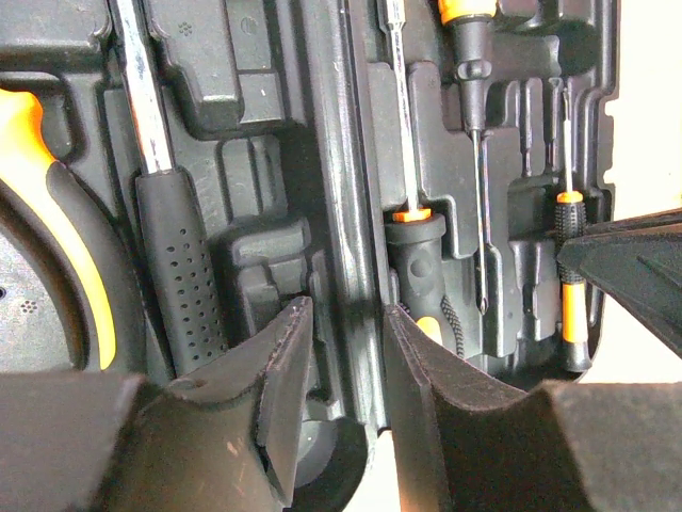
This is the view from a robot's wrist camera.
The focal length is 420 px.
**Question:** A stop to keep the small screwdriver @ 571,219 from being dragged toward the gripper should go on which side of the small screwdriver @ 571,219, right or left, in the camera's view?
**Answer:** left

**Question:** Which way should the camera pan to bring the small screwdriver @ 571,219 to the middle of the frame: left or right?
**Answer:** right

